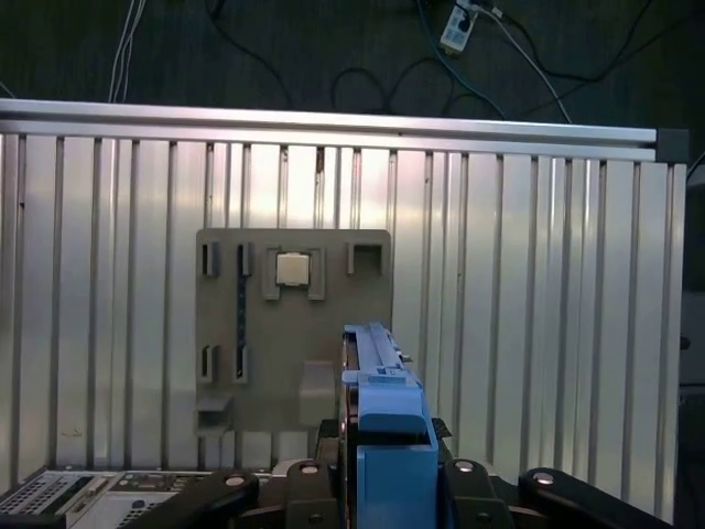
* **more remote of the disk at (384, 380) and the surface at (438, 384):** the surface at (438, 384)
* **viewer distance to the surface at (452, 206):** 48 centimeters
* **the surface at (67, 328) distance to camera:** 47 centimeters
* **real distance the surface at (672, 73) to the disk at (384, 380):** 174 centimeters
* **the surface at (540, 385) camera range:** 49 centimeters
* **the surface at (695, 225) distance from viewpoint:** 137 centimeters
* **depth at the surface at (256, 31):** 131 centimeters
